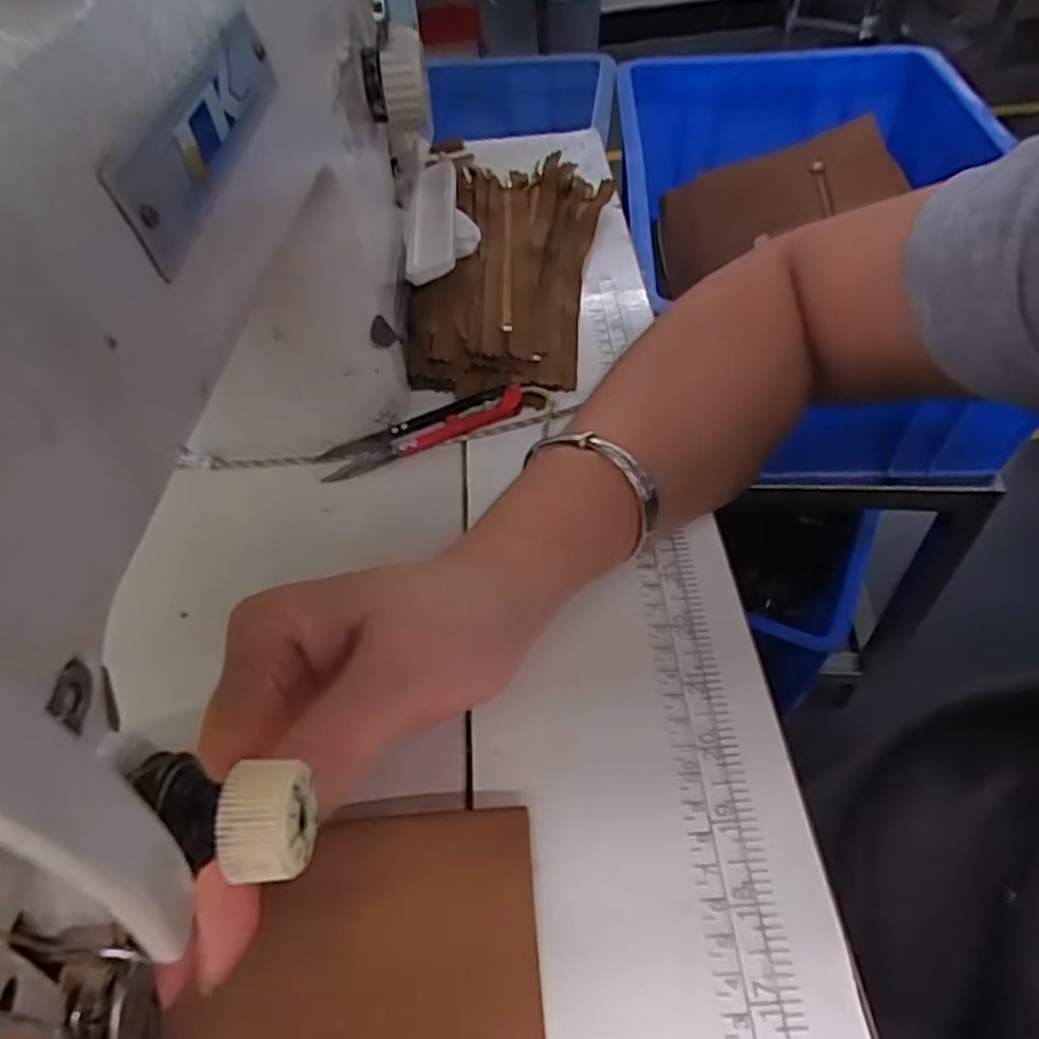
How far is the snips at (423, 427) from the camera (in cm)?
37.4
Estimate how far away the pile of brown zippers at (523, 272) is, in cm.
46.1
